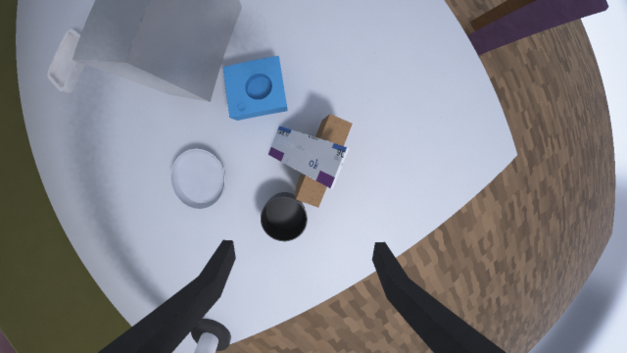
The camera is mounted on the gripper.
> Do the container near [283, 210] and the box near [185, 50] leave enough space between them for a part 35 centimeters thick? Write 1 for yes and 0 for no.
0
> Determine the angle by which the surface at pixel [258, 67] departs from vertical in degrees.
90
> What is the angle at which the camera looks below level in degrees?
81
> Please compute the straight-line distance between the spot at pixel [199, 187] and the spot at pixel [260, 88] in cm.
19
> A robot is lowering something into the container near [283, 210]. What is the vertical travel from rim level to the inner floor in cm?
4
